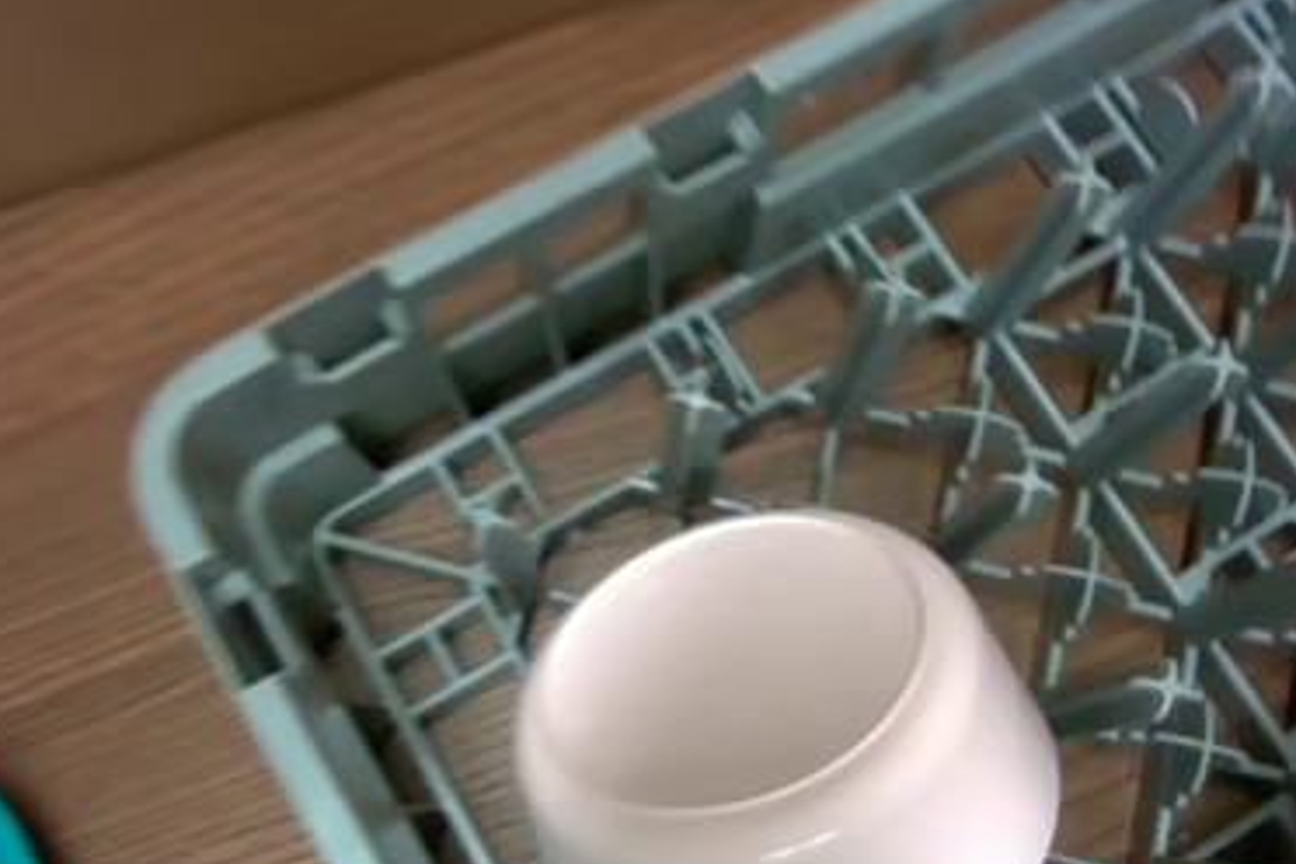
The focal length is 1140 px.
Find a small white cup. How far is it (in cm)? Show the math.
Location: (792, 754)
Edge pixels: (534, 825), (1038, 717)
Size in pixels = √((1038 − 534)² + (825 − 717)²) = 515 px
Actual size ≈ 10.3 cm
Depth = focal length × actual size / size in pixels = 1140 × 10.3 / 515 = 22.8 cm
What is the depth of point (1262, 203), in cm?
33.7
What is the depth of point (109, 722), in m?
0.328
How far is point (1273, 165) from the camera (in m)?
0.338
